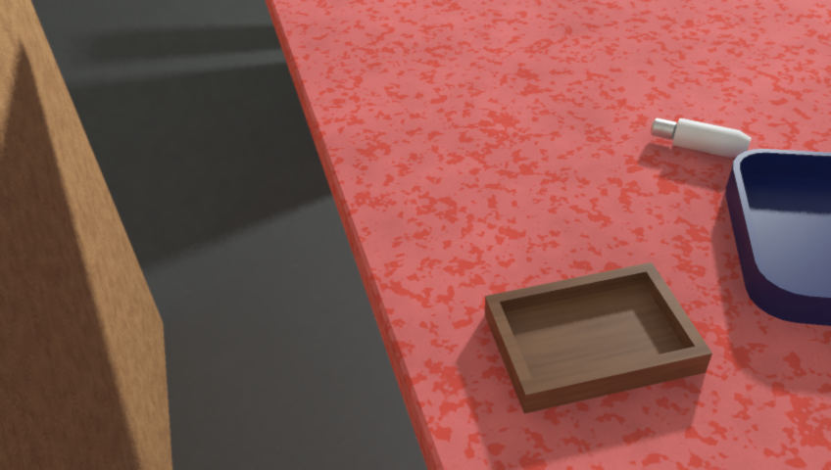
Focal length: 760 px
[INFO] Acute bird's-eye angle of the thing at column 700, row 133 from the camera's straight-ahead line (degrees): 62 degrees
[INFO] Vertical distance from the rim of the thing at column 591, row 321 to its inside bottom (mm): 8mm
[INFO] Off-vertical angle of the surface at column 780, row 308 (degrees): 0 degrees
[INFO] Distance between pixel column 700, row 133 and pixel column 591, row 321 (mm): 151mm
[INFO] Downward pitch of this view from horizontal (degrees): 42 degrees
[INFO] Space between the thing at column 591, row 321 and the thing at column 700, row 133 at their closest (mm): 108mm
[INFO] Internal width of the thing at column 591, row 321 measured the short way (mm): 45mm
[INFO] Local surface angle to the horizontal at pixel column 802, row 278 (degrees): 0 degrees
